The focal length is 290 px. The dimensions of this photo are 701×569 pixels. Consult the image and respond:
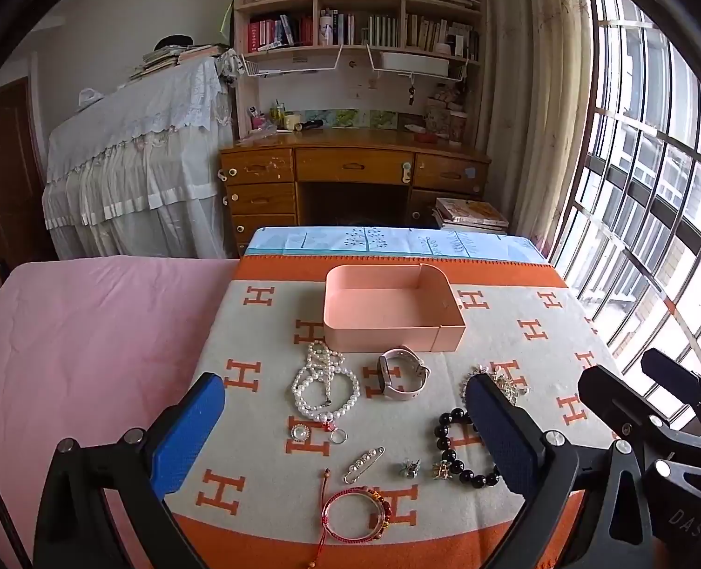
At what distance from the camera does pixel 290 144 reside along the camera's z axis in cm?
107.0

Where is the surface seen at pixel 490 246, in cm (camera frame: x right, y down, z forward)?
(31.3, -8.8, 58.4)

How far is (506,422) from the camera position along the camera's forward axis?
0.075 meters

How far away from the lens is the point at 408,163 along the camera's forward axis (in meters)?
1.094

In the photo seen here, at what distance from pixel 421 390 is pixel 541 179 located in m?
0.805

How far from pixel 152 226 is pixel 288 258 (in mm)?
1123

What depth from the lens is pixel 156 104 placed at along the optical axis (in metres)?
0.953

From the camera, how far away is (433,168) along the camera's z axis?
1098 mm

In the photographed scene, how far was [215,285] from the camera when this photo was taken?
2.127 ft

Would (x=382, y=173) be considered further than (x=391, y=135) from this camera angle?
No

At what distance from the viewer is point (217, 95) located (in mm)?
1039

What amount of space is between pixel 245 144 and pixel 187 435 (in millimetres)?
1308

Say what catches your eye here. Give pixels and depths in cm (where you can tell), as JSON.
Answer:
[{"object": "black bead bracelet", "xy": [446, 438]}, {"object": "open pink box", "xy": [393, 313], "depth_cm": 41.5}, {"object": "small round brooch", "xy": [300, 432], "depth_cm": 27.2}, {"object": "pink wristwatch", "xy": [402, 373], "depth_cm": 33.6}, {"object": "pearl necklace", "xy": [325, 385]}, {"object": "red cord bracelet", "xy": [355, 512]}]

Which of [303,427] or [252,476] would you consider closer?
[252,476]

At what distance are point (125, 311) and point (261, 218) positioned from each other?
2.730ft

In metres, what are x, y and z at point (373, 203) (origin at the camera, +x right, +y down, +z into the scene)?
(0.128, -0.455, 1.561)

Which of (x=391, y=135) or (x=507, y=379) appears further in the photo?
(x=391, y=135)

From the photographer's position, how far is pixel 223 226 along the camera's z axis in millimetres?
1392
